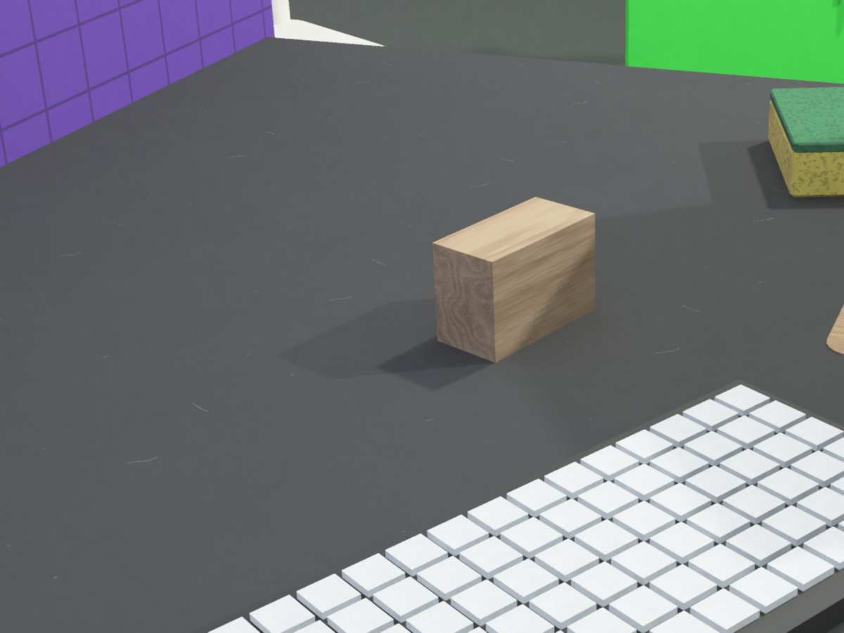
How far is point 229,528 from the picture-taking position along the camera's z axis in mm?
593

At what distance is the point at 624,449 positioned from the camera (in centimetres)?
60.1

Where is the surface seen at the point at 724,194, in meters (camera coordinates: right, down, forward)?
(0.179, -0.072, 0.892)

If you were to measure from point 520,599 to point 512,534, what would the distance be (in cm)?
3.7

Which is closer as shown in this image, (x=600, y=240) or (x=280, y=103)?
(x=600, y=240)

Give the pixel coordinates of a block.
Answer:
(514, 278)

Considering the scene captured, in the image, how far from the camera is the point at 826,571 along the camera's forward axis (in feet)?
1.702

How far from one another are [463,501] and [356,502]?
0.043 metres

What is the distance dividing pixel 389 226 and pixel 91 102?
12.45 inches

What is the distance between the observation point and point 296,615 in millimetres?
511

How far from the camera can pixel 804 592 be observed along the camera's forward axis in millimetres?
513

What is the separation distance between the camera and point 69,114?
105.9 cm

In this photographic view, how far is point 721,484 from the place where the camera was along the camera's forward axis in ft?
1.878

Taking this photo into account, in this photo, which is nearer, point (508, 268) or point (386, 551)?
point (386, 551)

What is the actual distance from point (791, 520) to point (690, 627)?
0.076 meters

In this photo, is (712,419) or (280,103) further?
(280,103)

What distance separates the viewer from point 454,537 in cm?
54.9

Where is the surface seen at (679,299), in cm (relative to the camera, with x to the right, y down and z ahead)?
(13.0, -0.9, 76.3)
